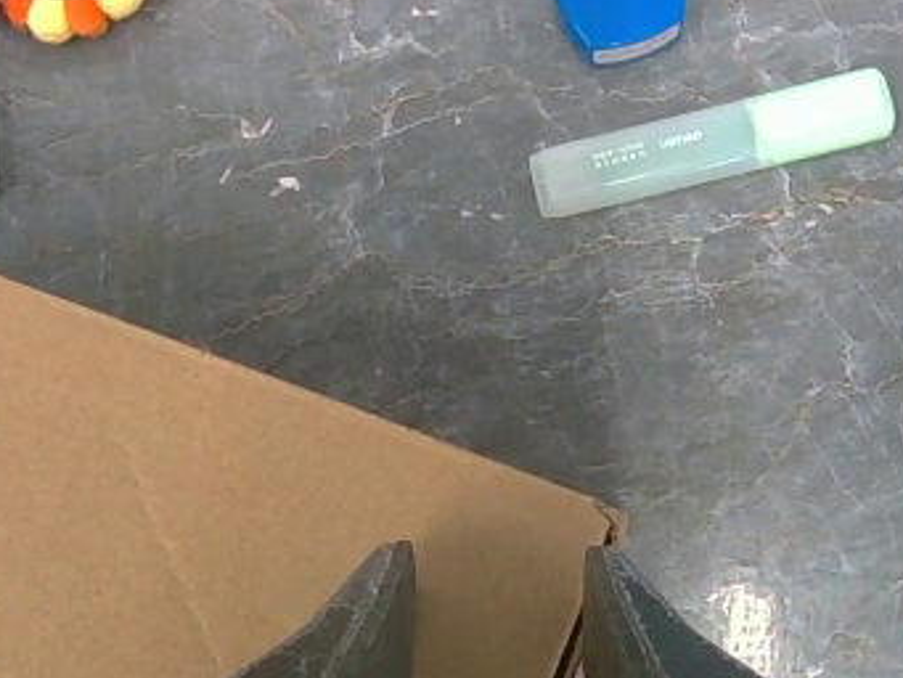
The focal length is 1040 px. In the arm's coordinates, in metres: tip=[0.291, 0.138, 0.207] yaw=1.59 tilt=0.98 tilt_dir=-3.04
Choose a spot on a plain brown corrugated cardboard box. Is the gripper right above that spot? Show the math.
Plain brown corrugated cardboard box: at (30, 496)
Spot straight below the gripper: (505, 569)
Offset right in the picture ≈ -0.075 m
Offset up in the picture ≈ 0.011 m
Picture right, in the arm's axes = (cos(yaw), sin(yaw)) = (cos(1.59), sin(1.59)) = (-0.019, 1.000)
Picture up, in the arm's axes = (-sin(yaw), cos(yaw)) = (-1.000, -0.019)
Move = offset right × picture right + offset up × picture up = -0.075 × (-0.019, 1.000) + 0.011 × (-1.000, -0.019) = (-0.010, -0.075) m
Goal = tip + move = (0.291, 0.138) + (-0.010, -0.075) = (0.281, 0.063) m
Length of the move = √((-0.010)² + (-0.075)²) = 0.076 m
Lined up (within 0.02 m)? 0.076 ≥ 0.02, so no
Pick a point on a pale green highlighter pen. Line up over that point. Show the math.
Pale green highlighter pen: at (843, 112)
Spot straight below the gripper: (505, 569)
Offset right in the picture ≈ 0.087 m
Offset up in the picture ≈ 0.138 m
Picture right, in the arm's axes = (cos(yaw), sin(yaw)) = (cos(1.59), sin(1.59)) = (-0.019, 1.000)
Picture up, in the arm's axes = (-sin(yaw), cos(yaw)) = (-1.000, -0.019)
Move = offset right × picture right + offset up × picture up = 0.087 × (-0.019, 1.000) + 0.138 × (-1.000, -0.019) = (-0.140, 0.084) m
Goal = tip + move = (0.291, 0.138) + (-0.140, 0.084) = (0.151, 0.222) m
Length of the move = √((-0.140)² + 0.084²) = 0.163 m
Lined up before moving (within 0.02 m)? 0.163 ≥ 0.02, so no
